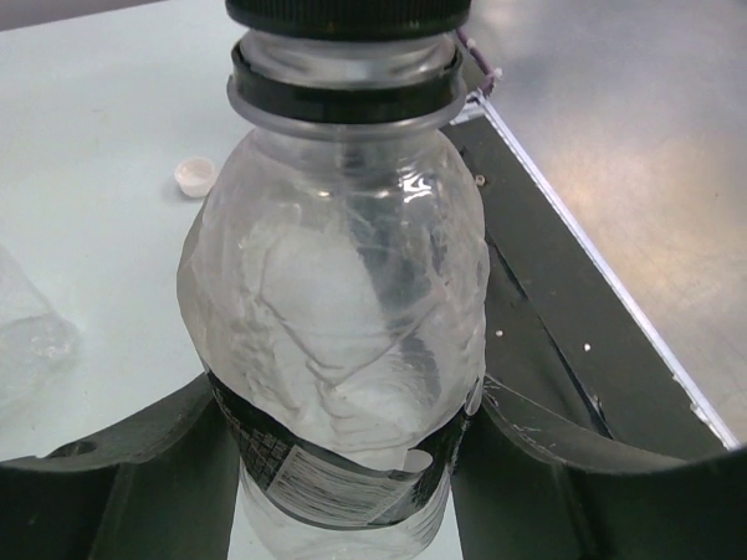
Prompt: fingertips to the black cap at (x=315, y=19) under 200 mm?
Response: Yes.

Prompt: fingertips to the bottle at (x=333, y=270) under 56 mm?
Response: No.

